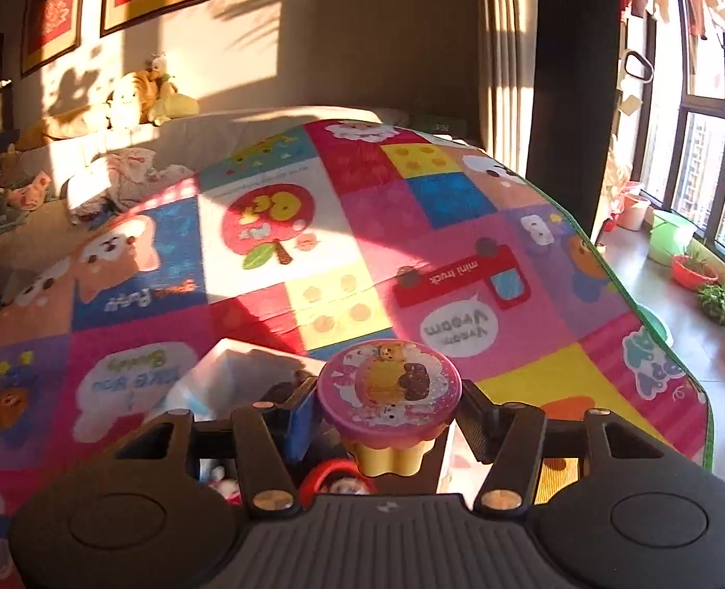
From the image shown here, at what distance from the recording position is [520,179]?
56.4cm

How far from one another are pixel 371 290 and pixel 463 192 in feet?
0.65

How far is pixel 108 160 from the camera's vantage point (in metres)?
1.04

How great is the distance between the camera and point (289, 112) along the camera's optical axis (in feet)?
3.69

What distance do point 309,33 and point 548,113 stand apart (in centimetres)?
89.2

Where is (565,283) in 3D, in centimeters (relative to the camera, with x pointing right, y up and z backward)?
(25.3, 1.3, -43.7)

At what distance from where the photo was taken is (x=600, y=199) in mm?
985

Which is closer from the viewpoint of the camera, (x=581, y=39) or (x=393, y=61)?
(x=581, y=39)

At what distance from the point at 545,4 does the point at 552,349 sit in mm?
928

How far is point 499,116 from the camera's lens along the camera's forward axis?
83.3cm

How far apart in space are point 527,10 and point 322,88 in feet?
2.57

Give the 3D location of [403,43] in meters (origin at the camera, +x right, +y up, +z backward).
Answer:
(0.127, 0.869, -1.128)

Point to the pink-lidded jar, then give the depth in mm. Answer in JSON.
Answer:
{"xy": [389, 402], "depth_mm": 112}

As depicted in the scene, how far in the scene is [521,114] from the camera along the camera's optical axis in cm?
84.3

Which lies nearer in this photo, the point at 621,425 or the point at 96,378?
the point at 621,425

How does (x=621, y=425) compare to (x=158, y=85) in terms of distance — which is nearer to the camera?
(x=621, y=425)

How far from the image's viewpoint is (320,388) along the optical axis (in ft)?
0.38

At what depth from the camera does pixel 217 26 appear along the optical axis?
3.928ft
